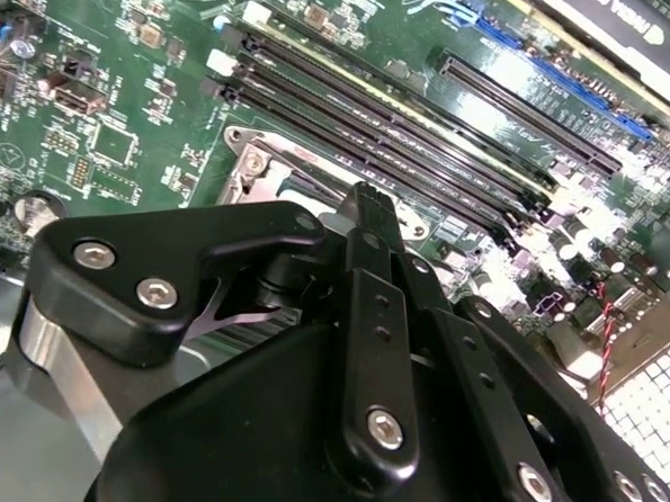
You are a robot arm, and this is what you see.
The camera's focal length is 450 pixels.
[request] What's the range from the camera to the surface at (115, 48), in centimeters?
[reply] Approximately 17.0 centimeters
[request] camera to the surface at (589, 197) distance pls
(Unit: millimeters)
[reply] Approximately 204 millimeters
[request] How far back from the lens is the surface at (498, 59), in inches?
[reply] Approximately 6.8 inches
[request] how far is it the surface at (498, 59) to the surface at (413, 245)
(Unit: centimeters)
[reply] Approximately 8.9 centimeters
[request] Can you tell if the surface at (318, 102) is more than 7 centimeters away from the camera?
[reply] Yes
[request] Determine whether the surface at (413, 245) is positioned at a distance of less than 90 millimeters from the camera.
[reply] No
